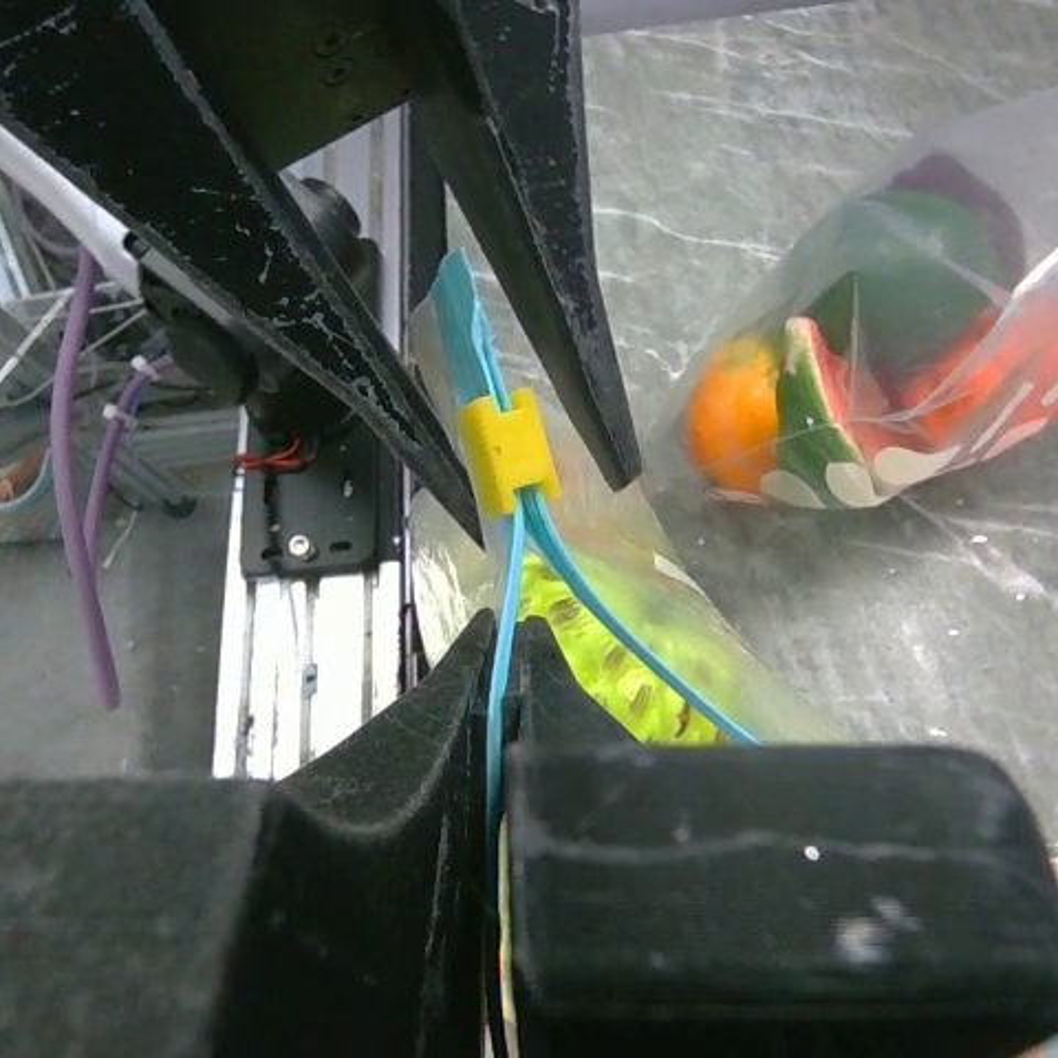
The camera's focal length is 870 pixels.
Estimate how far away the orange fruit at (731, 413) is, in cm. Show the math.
Real size ≈ 6.4 cm
Edges: (729, 487), (734, 337)
Apparent size = √((734 − 729)² + (487 − 337)²) = 150 px
Depth = focal length × real size / apparent size = 870 × 6.4 / 150 = 37.1 cm
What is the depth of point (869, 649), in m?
0.393
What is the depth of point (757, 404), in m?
0.346
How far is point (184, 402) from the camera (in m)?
1.139
